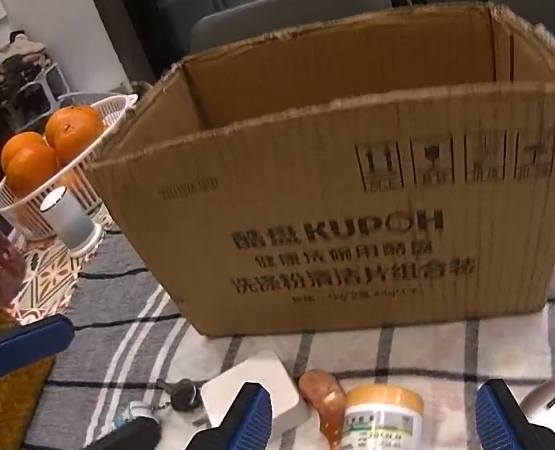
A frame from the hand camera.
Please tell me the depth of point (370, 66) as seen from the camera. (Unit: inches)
10.8 in

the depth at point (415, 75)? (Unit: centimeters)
27.0 cm

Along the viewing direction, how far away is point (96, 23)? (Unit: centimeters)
152.4 cm

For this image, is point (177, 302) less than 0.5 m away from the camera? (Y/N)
Y

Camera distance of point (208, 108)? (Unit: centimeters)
31.9 cm

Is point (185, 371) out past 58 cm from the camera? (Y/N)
N

